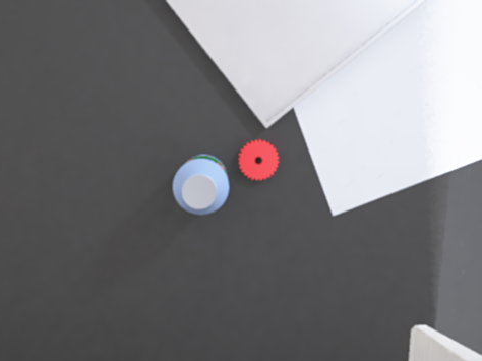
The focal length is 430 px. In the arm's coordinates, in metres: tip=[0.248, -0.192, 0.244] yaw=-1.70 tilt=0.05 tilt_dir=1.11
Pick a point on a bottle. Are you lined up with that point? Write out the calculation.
Bottle: pixel (201, 184)
Where the gripper would land: (214, 189)
Offset right in the image ≈ -0.012 m
Offset up in the image ≈ 0.005 m
Image right, in the arm's axes = (cos(yaw), sin(yaw)) = (cos(-1.70), sin(-1.70)) = (-0.129, -0.992)
Image up, in the arm's axes = (-sin(yaw), cos(yaw)) = (0.992, -0.129)
Move = offset right * image right + offset up * image up = -0.012 * (-0.129, -0.992) + 0.005 * (0.992, -0.129) = (0.007, 0.011) m
New position = tip + move = (0.248, -0.192) + (0.007, 0.011) = (0.255, -0.181) m
Length of the move = sqrt(0.007^2 + 0.011^2) = 0.013 m
Lined up (within 0.02 m)? 0.013 < 0.02, so yes
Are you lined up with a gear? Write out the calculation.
Gear: pixel (258, 151)
Where the gripper would land: (214, 189)
Offset right in the image ≈ 0.047 m
Offset up in the image ≈ 0.027 m
Image right, in the arm's axes = (cos(yaw), sin(yaw)) = (cos(-1.70), sin(-1.70)) = (-0.129, -0.992)
Image up, in the arm's axes = (-sin(yaw), cos(yaw)) = (0.992, -0.129)
Move = offset right * image right + offset up * image up = 0.047 * (-0.129, -0.992) + 0.027 * (0.992, -0.129) = (0.021, -0.050) m
New position = tip + move = (0.248, -0.192) + (0.021, -0.050) = (0.269, -0.242) m
Length of the move = sqrt(0.021^2 + (-0.050)^2) = 0.054 m
Lined up (within 0.02 m)? 0.054 >= 0.02, so no
